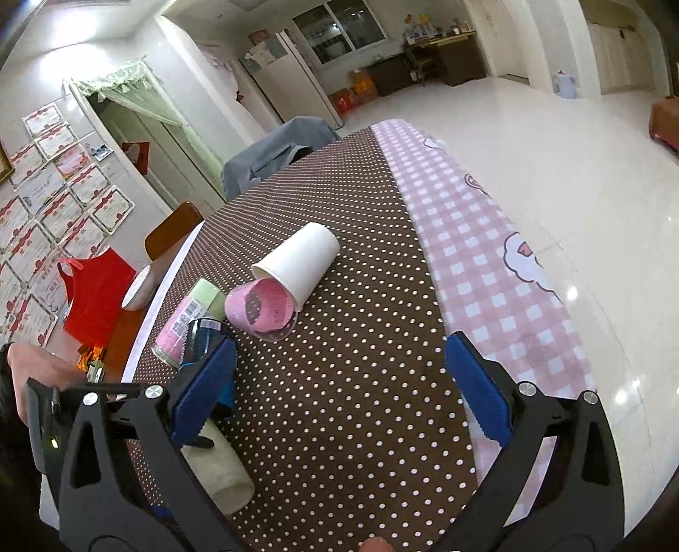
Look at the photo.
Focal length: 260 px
Depth of the white cup at pixel x=301, y=259 from the viewer? Use metres. Reply in plain English.
Somewhere near 0.271 meters.
The point at x=514, y=130 is less than 0.8 meters from camera, true?
no
I'd like the distance from the camera to the pink cup. Use metres. Reply in plain English.
0.256 meters or so.
The point at x=242, y=298 and the point at x=169, y=182: which is further from the camera? Reply in plain English.
That's the point at x=169, y=182.
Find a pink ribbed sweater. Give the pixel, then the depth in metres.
I don't see a pink ribbed sweater.
how far away is the pink checked strip at pixel x=480, y=255 from the camera in this shot
Use metres. Reply in plain English.
Maybe 0.223 meters.
